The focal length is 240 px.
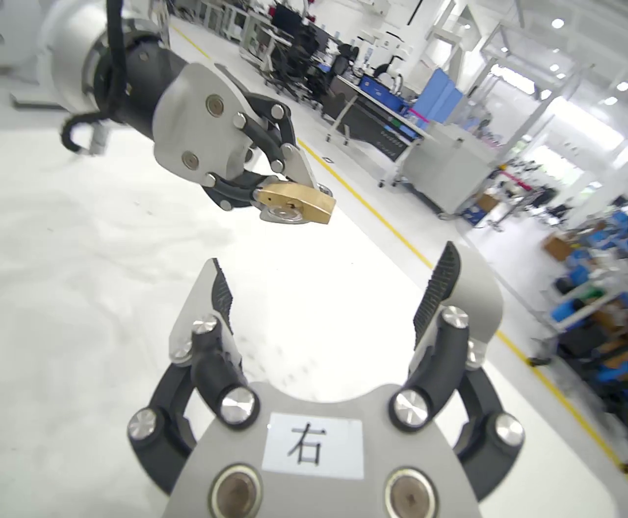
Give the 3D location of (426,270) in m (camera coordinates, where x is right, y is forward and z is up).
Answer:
(0.804, 1.775, -0.182)

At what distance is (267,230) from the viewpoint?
376 millimetres

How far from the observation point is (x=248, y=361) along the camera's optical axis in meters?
0.23

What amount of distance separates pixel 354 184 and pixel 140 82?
90.10 inches

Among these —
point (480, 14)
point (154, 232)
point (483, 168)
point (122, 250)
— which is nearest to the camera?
point (122, 250)

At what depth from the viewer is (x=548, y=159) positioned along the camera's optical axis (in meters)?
4.02

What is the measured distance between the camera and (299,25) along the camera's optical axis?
3.12 meters

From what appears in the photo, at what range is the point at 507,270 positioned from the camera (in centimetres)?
243.6

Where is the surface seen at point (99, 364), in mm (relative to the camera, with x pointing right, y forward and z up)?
(-187, 183, -101)

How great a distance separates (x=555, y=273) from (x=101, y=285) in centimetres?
435.9

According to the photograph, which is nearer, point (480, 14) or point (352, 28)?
point (480, 14)

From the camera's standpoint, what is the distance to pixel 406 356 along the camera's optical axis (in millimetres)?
316

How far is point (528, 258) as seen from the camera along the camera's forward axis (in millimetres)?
2964

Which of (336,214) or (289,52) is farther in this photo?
(289,52)

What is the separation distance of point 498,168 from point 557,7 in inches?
144.69

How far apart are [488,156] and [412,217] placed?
38.37 inches

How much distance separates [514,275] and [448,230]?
2.679 feet

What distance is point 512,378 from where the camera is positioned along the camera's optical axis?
1343 millimetres

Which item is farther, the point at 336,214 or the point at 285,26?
the point at 285,26

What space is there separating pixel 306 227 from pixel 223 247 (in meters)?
0.15

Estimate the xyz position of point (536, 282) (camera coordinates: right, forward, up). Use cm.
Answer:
(240.7, 253.5, -40.4)

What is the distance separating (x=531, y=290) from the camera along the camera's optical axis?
233.4cm

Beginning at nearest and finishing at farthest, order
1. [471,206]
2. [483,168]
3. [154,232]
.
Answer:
[154,232]
[483,168]
[471,206]
